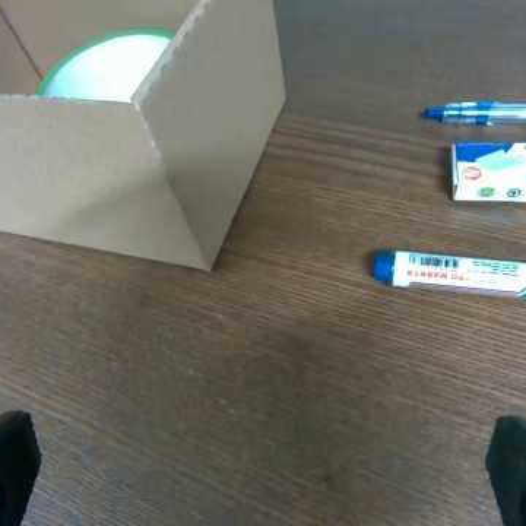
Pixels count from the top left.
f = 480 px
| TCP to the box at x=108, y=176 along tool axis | 11 centimetres |
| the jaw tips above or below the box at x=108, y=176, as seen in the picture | Below |
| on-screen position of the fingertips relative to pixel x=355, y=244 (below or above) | Below |
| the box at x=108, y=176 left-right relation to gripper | Left |
